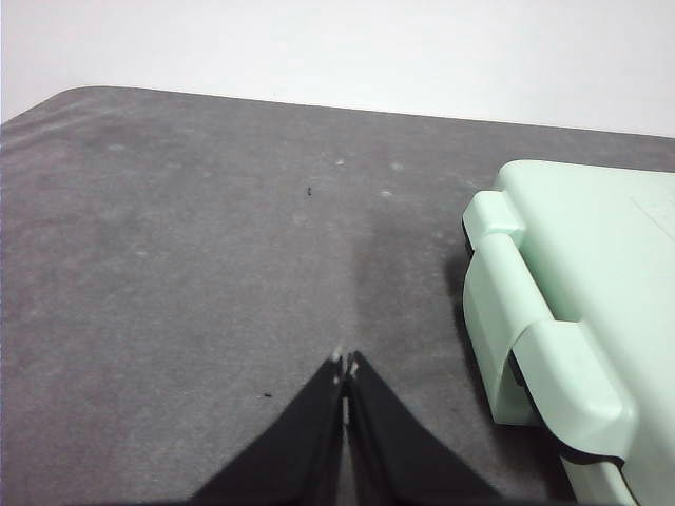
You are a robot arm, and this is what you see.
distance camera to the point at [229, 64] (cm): 66.1
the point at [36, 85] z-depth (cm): 67.8
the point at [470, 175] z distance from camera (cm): 52.5
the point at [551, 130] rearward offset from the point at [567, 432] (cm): 51.2
